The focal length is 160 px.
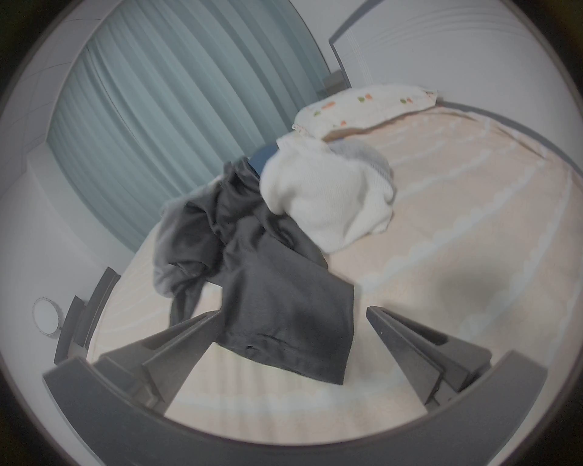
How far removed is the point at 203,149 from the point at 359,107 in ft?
4.20

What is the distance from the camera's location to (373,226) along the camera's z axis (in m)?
0.15

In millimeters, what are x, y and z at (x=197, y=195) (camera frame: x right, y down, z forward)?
(-181, -74, 273)

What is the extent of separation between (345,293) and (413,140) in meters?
0.33

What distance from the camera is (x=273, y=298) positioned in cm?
14.3

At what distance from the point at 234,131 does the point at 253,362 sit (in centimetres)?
140.9

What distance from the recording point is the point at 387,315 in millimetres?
76

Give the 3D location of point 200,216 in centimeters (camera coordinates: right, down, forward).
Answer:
(-14.5, -2.8, 23.1)

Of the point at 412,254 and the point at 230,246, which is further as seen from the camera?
the point at 230,246

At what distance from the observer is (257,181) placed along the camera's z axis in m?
0.23

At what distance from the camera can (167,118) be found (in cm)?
89.9

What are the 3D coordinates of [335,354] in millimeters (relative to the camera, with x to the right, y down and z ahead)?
(32, 86, 92)

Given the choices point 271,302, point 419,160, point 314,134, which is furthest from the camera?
point 314,134

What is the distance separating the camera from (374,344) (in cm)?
9.2

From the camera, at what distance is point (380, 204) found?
15.2cm

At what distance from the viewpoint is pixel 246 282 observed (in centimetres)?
16.9

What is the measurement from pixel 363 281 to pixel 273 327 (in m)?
0.09

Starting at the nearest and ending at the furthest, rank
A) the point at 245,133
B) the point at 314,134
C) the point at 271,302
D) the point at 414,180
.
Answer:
the point at 271,302 < the point at 414,180 < the point at 314,134 < the point at 245,133

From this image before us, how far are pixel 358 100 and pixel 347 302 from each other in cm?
51.0

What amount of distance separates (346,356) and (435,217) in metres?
0.16

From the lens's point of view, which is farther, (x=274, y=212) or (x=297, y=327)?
(x=274, y=212)

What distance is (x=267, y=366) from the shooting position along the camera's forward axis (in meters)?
0.11

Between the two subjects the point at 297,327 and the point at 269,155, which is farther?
the point at 269,155
